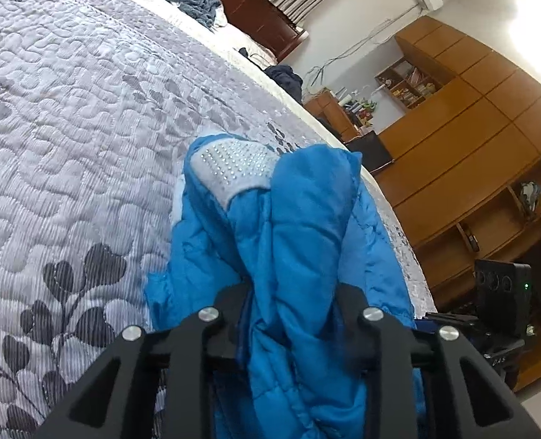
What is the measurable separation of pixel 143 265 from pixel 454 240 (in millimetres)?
2041

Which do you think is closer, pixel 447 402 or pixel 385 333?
pixel 447 402

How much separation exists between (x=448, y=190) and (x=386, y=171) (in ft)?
1.825

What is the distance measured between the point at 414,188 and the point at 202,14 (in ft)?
7.086

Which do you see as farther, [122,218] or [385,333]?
[122,218]

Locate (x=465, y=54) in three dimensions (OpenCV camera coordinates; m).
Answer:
(1.848, -1.581, 1.544)

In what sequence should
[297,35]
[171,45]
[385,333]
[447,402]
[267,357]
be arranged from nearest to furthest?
1. [447,402]
2. [385,333]
3. [267,357]
4. [171,45]
5. [297,35]

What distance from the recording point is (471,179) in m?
1.384

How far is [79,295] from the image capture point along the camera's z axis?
96mm

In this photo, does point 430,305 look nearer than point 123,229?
No

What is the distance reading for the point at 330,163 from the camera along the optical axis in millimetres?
105

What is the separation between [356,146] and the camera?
2.119 m

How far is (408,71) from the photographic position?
8.112 feet

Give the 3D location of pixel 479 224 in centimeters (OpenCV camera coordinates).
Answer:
(154.6, 5.6, 146.1)

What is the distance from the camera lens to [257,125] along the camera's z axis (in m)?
0.374

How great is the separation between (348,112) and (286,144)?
2.692 m

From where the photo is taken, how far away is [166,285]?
4.63 inches

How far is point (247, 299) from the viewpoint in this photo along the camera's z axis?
93 millimetres

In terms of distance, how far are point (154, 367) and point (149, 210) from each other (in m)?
0.113

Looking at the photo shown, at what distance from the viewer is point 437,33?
1822 mm

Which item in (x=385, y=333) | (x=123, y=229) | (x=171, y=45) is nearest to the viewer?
(x=385, y=333)

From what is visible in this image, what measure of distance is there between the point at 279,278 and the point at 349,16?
3151mm

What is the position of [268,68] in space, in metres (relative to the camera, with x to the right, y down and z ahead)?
(-0.014, -0.543, 0.820)
